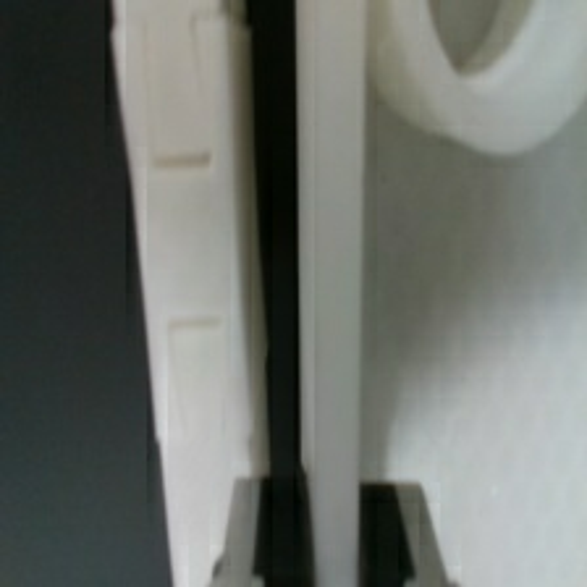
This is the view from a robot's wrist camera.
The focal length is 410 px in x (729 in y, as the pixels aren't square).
> How far apart are the surface at (119, 410) and the surface at (155, 501) in real space, point to point in cm?
A string stretched from the surface at (119, 410) to the surface at (155, 501) would measure 2.0 cm.
> What's the as-the-crow-flies distance from the surface at (37, 218) to the surface at (292, 150) in cm?
Straight-line distance, the surface at (37, 218) to the surface at (292, 150): 7.1 cm.
> Judge whether the surface at (51, 203) lies more than 17 cm away from the camera.
no
> The surface at (155, 501) — depth in cm?
The surface at (155, 501) is at a depth of 12.9 cm.
> What is the depth value of the surface at (292, 150) in cm?
As far as I can tell, the surface at (292, 150) is 10.8 cm from the camera.
> At what distance from the camera does the surface at (48, 284) appear in cm?
The camera sees the surface at (48, 284) at a depth of 11.7 cm.
> I'd like the distance from the camera to the surface at (119, 410). Answer in cm.
The camera sees the surface at (119, 410) at a depth of 12.3 cm.
